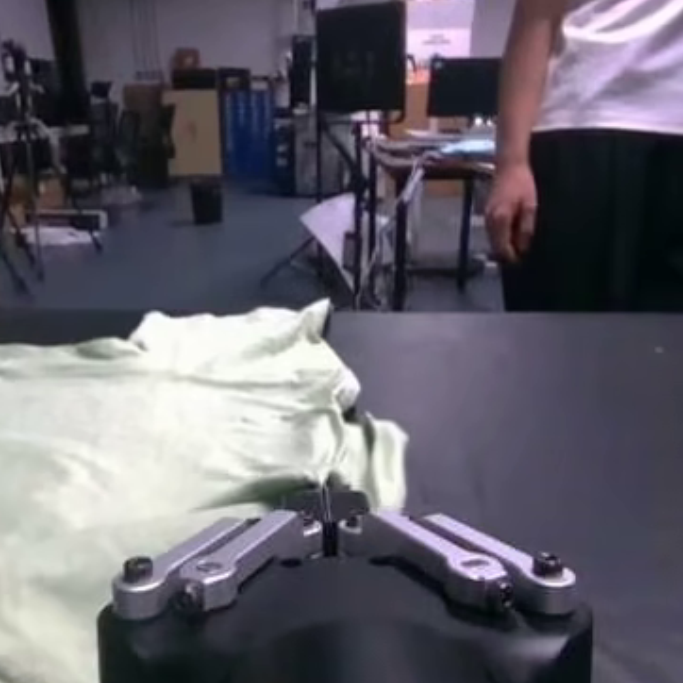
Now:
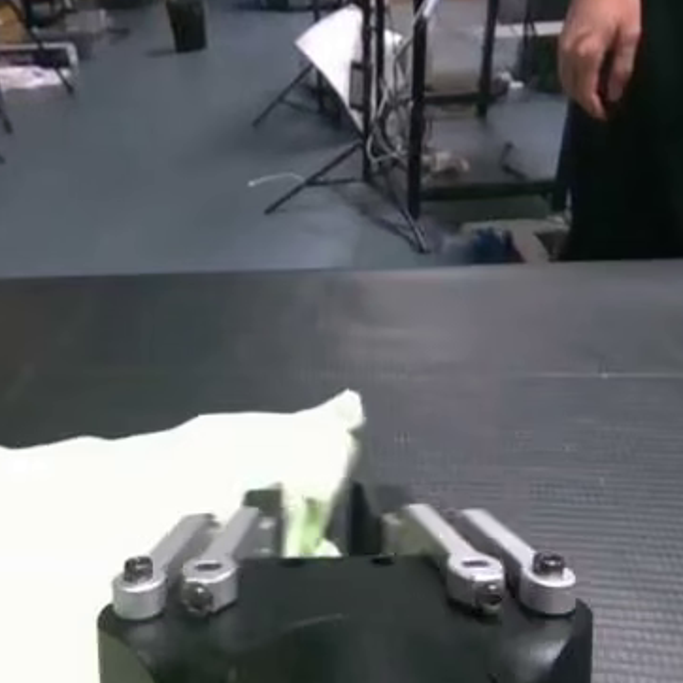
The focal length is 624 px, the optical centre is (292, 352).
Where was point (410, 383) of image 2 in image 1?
[345, 349]
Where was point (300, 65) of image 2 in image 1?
[303, 237]
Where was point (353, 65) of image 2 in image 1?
[347, 235]
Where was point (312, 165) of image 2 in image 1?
hidden
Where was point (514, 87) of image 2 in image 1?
[489, 266]
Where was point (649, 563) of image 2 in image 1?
[454, 404]
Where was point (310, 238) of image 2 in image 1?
hidden
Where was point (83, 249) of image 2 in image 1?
hidden
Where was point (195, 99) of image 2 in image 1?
[209, 261]
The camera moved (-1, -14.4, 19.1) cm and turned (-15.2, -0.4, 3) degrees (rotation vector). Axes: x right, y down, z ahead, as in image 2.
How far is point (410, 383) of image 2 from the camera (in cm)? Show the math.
Same point in image 1: (345, 349)
Lens distortion: small
Without the rotation = (345, 349) rotated by (15.2, 0.4, -3) degrees = (347, 176)
Disparity in y = 176 − 383 = -207 px
Pixels from centre = 176 − 352 = -176 px
Depth = (focal length × move down − pixels from centre × move ahead) / disparity = (624 × (-14.4) − (-176) × 19.1) / (-207) = (-8985.6 − (-3361.6)) / (-207) = -5624 / (-207) = 27.2 cm
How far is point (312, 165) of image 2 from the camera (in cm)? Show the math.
Same point in image 1: hidden, so can't triangulate
Estimated depth ≈ 262.1 cm
